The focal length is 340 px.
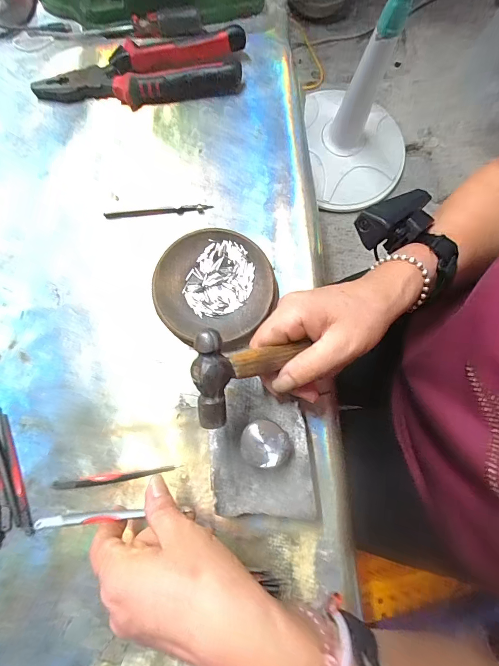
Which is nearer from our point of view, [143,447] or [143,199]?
[143,447]

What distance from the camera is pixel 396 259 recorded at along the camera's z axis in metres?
0.28

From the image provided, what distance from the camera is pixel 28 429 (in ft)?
1.00

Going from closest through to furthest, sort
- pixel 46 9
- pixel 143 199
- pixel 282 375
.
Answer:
pixel 282 375 → pixel 143 199 → pixel 46 9

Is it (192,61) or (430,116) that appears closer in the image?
(192,61)

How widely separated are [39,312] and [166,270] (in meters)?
0.13

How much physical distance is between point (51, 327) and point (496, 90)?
45.06 inches

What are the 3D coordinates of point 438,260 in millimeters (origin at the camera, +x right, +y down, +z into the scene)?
(153, -59, 277)

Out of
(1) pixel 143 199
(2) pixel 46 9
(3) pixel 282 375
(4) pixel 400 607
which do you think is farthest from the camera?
(4) pixel 400 607

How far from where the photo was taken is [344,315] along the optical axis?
23.9 centimetres

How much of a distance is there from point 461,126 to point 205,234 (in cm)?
102.8

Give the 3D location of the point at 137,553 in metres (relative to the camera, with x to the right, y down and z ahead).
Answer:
(-0.066, 0.131, 0.202)

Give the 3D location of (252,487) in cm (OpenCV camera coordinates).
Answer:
(0.2, 12.2, 26.8)

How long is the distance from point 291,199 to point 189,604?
343 mm

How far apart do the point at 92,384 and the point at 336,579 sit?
27.4cm

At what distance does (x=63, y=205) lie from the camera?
0.35 metres

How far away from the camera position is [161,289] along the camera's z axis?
1.050ft

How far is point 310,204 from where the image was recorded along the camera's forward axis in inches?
14.26

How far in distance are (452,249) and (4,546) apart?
447mm

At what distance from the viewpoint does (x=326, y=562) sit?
294 mm

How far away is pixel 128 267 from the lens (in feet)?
1.12

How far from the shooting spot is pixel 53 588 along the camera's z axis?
28.3 cm

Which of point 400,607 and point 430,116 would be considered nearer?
point 400,607
